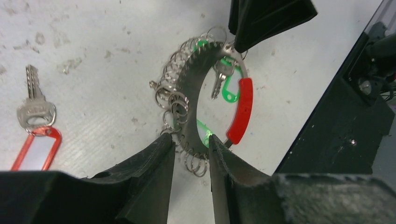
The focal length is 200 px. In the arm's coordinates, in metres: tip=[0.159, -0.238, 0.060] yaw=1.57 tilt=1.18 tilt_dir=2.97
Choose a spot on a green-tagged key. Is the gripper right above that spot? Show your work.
Green-tagged key: at (218, 82)
Spot straight below the gripper: (170, 144)
Offset right in the image ≈ 0.052 m
Offset up in the image ≈ 0.074 m
Image right, in the arm's axes = (cos(yaw), sin(yaw)) = (cos(1.57), sin(1.57)) = (0.001, 1.000)
Image up, in the arm's axes = (-sin(yaw), cos(yaw)) = (-1.000, 0.001)
Move = offset right × image right + offset up × image up = 0.052 × (0.001, 1.000) + 0.074 × (-1.000, 0.001) = (-0.074, 0.052) m
New position = tip + move = (0.159, -0.238) + (-0.074, 0.052) = (0.085, -0.186) m
Length of the move = √((-0.074)² + 0.052²) = 0.090 m
Lined up (within 0.02 m)? 0.090 ≥ 0.02, so no
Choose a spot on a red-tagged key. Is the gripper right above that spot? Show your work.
Red-tagged key: at (34, 105)
Spot straight below the gripper: (170, 144)
Offset right in the image ≈ -0.115 m
Offset up in the image ≈ 0.025 m
Image right, in the arm's axes = (cos(yaw), sin(yaw)) = (cos(1.57), sin(1.57)) = (0.001, 1.000)
Image up, in the arm's axes = (-sin(yaw), cos(yaw)) = (-1.000, 0.001)
Move = offset right × image right + offset up × image up = -0.115 × (0.001, 1.000) + 0.025 × (-1.000, 0.001) = (-0.025, -0.115) m
New position = tip + move = (0.159, -0.238) + (-0.025, -0.115) = (0.134, -0.353) m
Length of the move = √((-0.025)² + (-0.115)²) = 0.118 m
Lined up (within 0.02 m)? 0.118 ≥ 0.02, so no
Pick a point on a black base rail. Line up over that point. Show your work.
Black base rail: at (336, 122)
Spot straight below the gripper: (170, 144)
Offset right in the image ≈ 0.247 m
Offset up in the image ≈ 0.045 m
Image right, in the arm's axes = (cos(yaw), sin(yaw)) = (cos(1.57), sin(1.57)) = (0.001, 1.000)
Image up, in the arm's axes = (-sin(yaw), cos(yaw)) = (-1.000, 0.001)
Move = offset right × image right + offset up × image up = 0.247 × (0.001, 1.000) + 0.045 × (-1.000, 0.001) = (-0.045, 0.247) m
New position = tip + move = (0.159, -0.238) + (-0.045, 0.247) = (0.114, 0.009) m
Length of the move = √((-0.045)² + 0.247²) = 0.251 m
Lined up before moving (within 0.02 m)? 0.251 ≥ 0.02, so no
